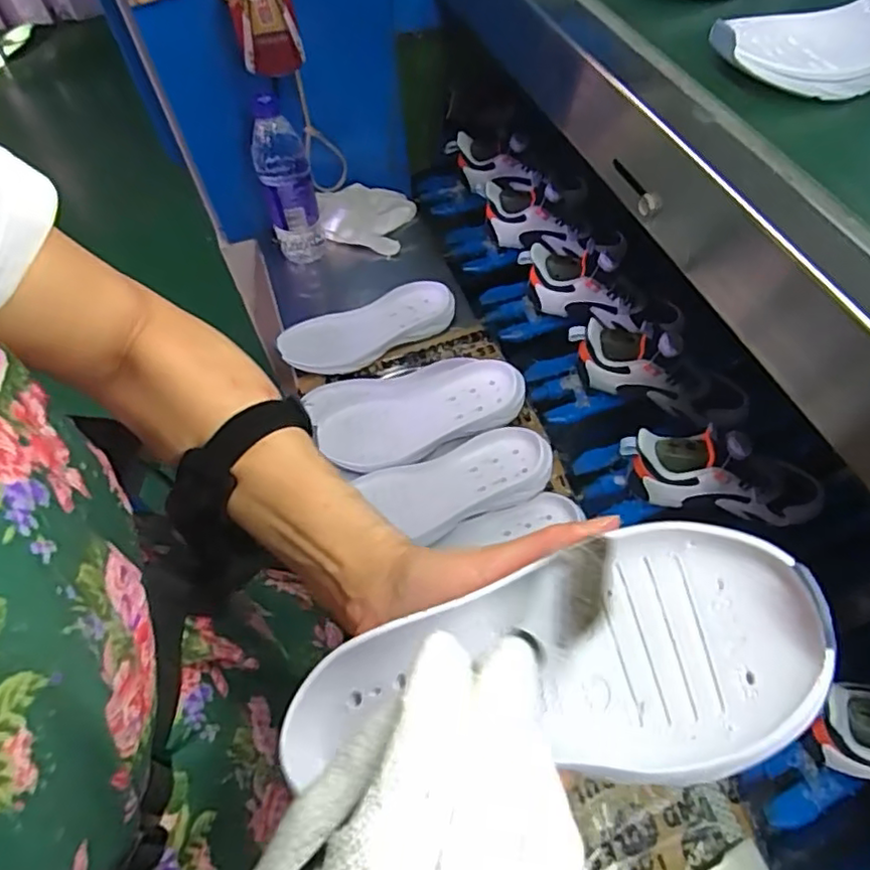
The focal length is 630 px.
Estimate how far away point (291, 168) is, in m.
0.77
